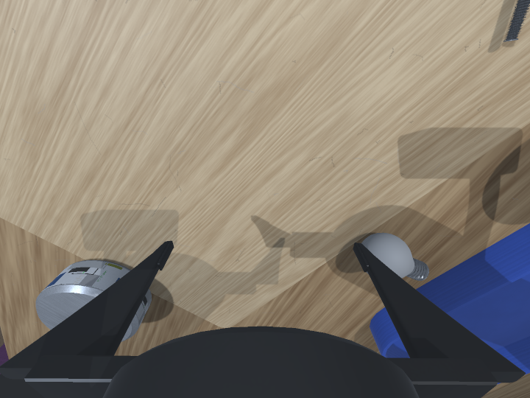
Which one is less far from the gripper tips: the bulb or the tray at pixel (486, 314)? Tell me briefly.
Answer:
closer: the bulb
how far the spot at pixel (281, 93) from gripper fingers
Tell me briefly.
Answer:
Estimated at 9.3 centimeters.
Do you know how far the fingertips are from the can? Tell me briefly.
Answer:
Looks like 16.4 centimeters.
How far left/right, up/down and in/out from the fingertips is the spot at pixel (73, 139)? Answer in a sentence.
Answer:
The move is 13.0 centimeters left, 3.9 centimeters up and 6.1 centimeters forward.
